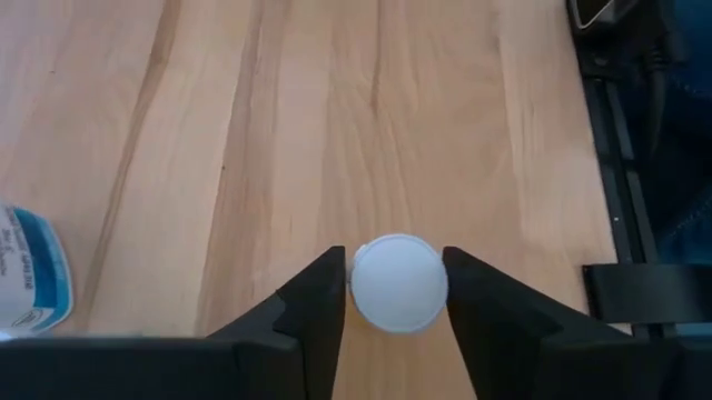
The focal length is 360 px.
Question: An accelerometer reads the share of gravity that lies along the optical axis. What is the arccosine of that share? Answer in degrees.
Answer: 20

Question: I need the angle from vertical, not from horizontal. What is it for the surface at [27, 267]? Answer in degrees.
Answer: 3

